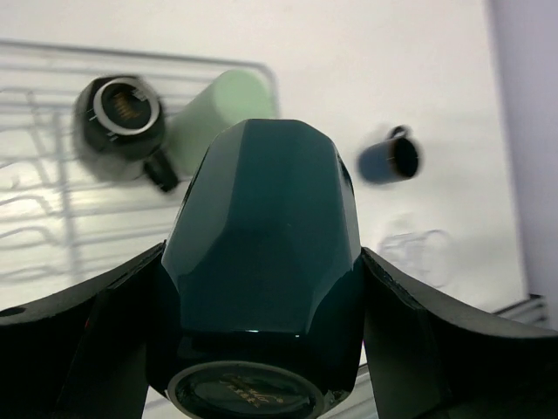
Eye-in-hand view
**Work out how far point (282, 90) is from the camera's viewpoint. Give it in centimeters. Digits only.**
49.6

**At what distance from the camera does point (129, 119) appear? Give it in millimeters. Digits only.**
279

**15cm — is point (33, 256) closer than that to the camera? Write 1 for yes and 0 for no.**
0

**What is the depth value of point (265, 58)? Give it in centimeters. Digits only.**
48.6

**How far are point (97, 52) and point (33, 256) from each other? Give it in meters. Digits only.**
0.235

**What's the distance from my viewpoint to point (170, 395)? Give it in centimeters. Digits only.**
10.0

